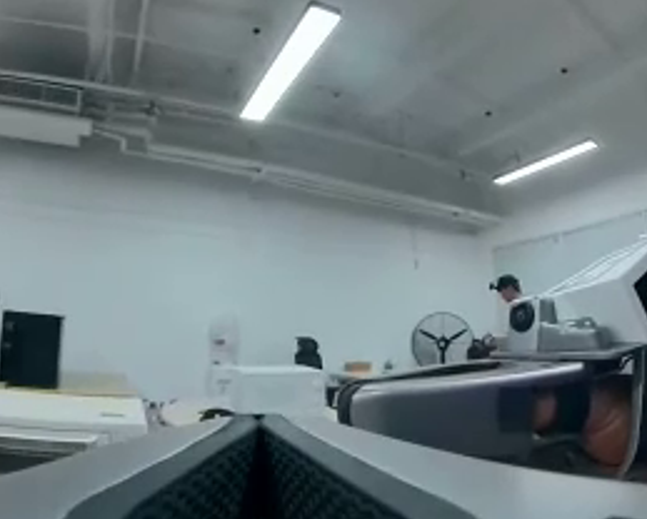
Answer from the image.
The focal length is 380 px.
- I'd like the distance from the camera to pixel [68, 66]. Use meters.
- Roughly 2.574 m.
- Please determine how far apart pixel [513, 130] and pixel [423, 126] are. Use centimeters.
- Roughly 105.1 cm.
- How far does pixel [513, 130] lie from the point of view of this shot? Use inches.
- Roughly 162.2 in.
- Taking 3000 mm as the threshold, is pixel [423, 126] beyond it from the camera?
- Yep.
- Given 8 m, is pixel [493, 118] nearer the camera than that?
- Yep.
